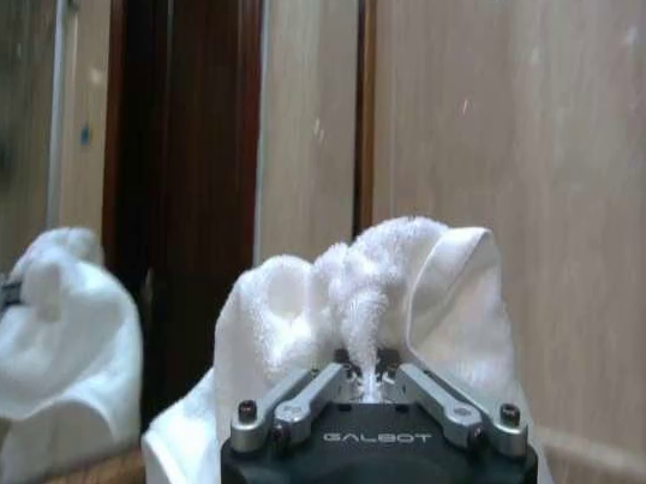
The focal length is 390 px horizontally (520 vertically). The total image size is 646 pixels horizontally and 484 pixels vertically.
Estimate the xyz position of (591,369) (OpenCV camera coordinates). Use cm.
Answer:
(36.1, 12.8, 50.3)

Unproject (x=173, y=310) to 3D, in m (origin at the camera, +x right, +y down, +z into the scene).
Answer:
(-0.477, 0.163, 1.277)

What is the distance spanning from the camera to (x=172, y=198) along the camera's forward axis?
131.1cm

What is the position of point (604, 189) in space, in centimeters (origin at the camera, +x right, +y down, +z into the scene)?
(38.4, -5.4, 50.5)

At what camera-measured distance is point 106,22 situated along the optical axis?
1461 mm

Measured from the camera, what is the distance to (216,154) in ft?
3.822

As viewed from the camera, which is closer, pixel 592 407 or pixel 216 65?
pixel 592 407

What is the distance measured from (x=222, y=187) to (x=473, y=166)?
755mm

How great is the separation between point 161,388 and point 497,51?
1.241m

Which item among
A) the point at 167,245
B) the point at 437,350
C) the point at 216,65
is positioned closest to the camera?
the point at 437,350

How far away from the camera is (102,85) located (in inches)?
57.01

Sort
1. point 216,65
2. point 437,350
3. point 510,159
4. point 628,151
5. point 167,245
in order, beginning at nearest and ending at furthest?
point 437,350 → point 628,151 → point 510,159 → point 216,65 → point 167,245

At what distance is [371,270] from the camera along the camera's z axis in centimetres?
18.9

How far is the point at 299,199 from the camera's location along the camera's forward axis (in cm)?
85.1

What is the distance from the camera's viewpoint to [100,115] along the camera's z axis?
4.771ft

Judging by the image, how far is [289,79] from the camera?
2.924 feet

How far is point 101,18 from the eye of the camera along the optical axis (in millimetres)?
1491

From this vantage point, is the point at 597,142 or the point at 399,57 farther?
the point at 399,57

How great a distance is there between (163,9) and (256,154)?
0.777 m

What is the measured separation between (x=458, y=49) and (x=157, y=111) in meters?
1.120

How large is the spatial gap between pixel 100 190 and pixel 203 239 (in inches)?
19.80

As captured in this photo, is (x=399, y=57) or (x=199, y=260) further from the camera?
(x=199, y=260)

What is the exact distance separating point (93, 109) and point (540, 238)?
61.29 inches
